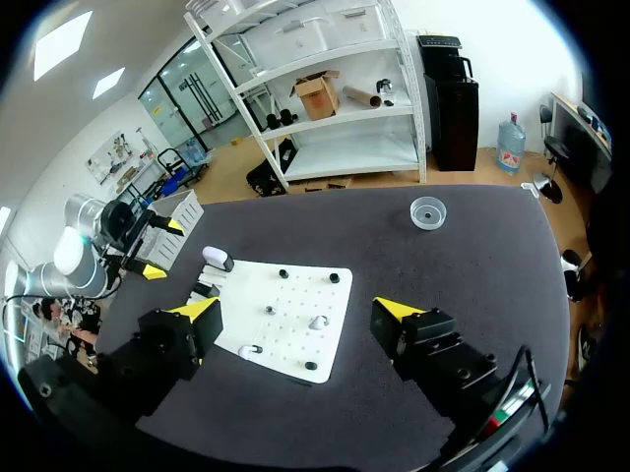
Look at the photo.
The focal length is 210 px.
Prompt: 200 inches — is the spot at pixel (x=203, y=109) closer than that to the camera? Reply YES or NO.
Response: YES

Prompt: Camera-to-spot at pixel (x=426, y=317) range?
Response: 3 inches from the camera.

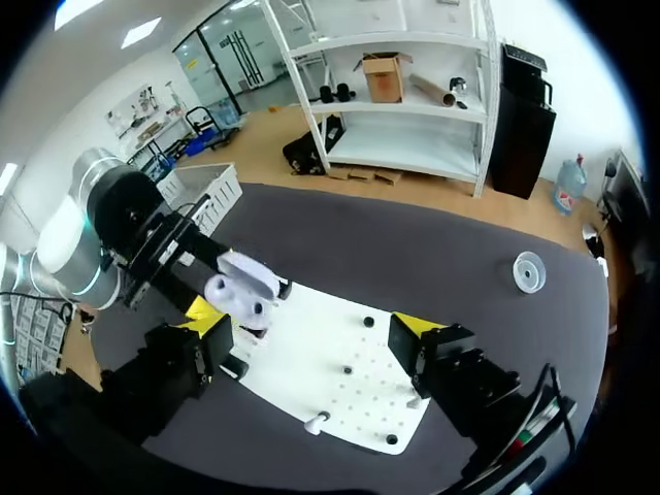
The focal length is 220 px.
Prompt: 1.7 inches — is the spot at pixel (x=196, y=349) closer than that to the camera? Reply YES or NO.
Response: NO

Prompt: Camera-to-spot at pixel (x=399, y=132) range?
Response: 59 inches from the camera.

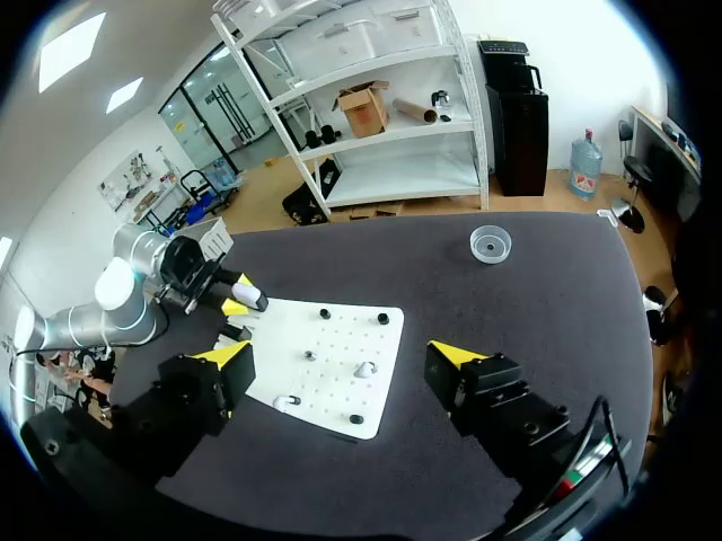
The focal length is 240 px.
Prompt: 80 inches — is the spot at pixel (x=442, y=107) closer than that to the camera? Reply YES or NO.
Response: YES

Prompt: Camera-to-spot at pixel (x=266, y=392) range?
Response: 11 inches from the camera.

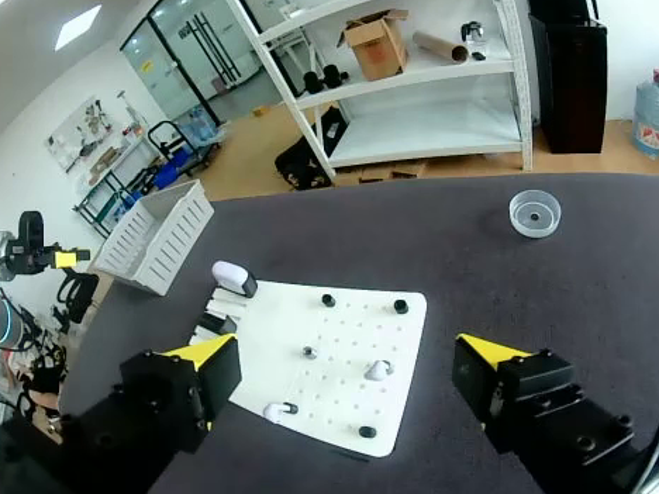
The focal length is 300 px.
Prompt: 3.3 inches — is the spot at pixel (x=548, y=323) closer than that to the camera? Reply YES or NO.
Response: NO

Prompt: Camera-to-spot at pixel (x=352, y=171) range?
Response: 69 inches from the camera.

